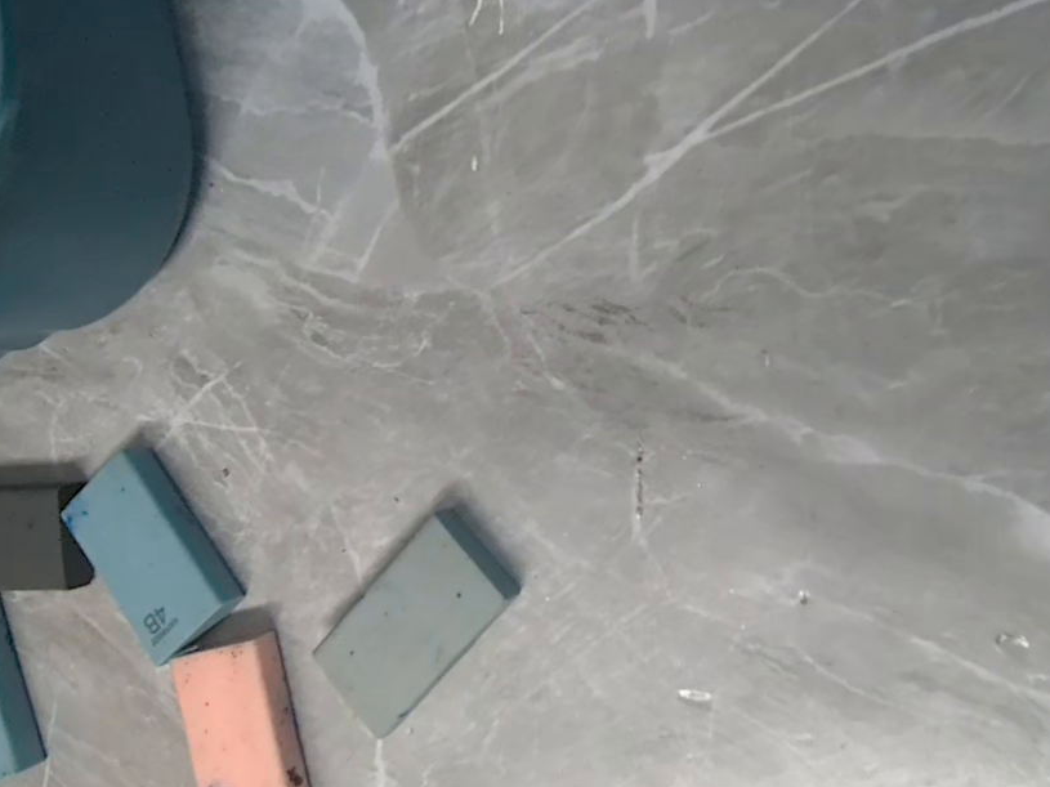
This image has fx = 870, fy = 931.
Of the pink rectangular rubber eraser near x=236, y=700 or the grey-blue eraser near x=442, y=593, which would a left-moving sweep hit last? the pink rectangular rubber eraser
If the arm was aimed at the grey-blue eraser near x=442, y=593 but stopped at the pink rectangular rubber eraser near x=236, y=700, on which side of its target did it miss, left or right? left
